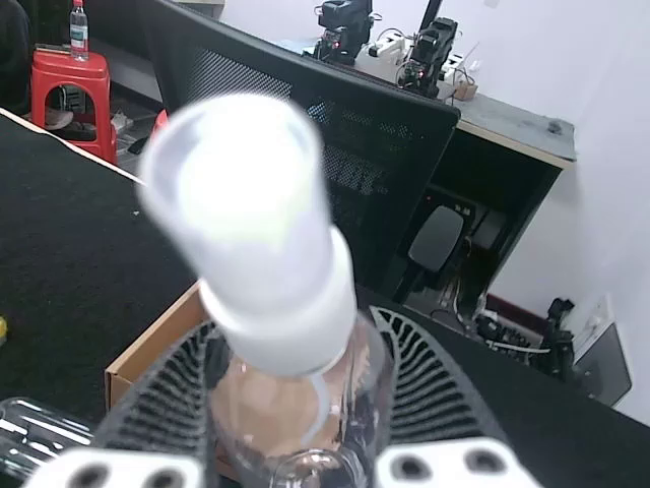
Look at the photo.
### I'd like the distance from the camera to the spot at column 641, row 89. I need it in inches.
about 54.2in

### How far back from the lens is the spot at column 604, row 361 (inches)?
about 51.5in

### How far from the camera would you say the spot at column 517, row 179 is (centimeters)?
about 163.2cm

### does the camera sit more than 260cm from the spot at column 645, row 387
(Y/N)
N

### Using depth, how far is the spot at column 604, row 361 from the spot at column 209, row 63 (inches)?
about 51.5in

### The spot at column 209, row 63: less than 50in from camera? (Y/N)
Y

